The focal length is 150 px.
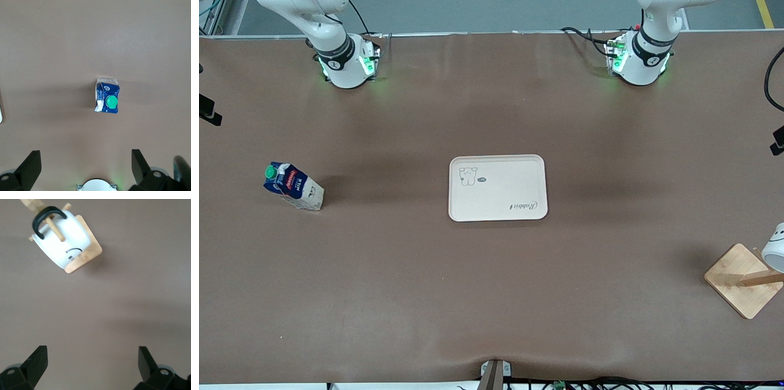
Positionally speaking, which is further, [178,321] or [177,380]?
[178,321]

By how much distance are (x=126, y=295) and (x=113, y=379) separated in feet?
1.14

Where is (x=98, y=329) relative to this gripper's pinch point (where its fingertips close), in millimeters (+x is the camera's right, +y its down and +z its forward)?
(13, 73, 443)

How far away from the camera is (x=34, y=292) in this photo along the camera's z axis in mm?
620

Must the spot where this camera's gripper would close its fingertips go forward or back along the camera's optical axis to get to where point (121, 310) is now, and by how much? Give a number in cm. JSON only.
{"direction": "forward", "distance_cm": 42.9}

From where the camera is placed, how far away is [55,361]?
24.96 inches

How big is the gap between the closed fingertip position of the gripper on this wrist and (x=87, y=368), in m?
0.52

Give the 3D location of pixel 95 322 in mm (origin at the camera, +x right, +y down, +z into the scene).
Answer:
(1, 110, 606)

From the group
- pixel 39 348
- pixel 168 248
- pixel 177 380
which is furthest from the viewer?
pixel 168 248

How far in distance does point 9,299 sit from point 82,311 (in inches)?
11.66

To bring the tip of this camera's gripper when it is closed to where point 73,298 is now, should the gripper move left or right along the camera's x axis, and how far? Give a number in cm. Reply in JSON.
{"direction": "left", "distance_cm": 8.3}

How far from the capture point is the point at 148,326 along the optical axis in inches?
23.13

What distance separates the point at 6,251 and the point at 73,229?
0.44 metres

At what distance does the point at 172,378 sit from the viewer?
0.315ft

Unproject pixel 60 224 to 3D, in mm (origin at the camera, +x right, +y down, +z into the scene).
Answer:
(-65, -134, 297)

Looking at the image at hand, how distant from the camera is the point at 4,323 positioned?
0.64m

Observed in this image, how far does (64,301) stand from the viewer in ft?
2.01

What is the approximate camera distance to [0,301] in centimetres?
63.5

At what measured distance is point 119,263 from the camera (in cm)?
58.0

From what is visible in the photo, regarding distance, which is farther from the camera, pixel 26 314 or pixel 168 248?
pixel 26 314

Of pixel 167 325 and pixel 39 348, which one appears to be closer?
pixel 39 348

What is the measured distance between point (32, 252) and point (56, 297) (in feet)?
0.65

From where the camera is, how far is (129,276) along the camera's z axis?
580 mm

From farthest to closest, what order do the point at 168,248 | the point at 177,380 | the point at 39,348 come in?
the point at 168,248 > the point at 39,348 > the point at 177,380

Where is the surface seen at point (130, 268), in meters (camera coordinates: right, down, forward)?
(0.130, -0.098, 0.578)

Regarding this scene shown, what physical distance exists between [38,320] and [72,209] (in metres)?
0.45

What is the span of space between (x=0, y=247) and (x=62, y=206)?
0.948ft
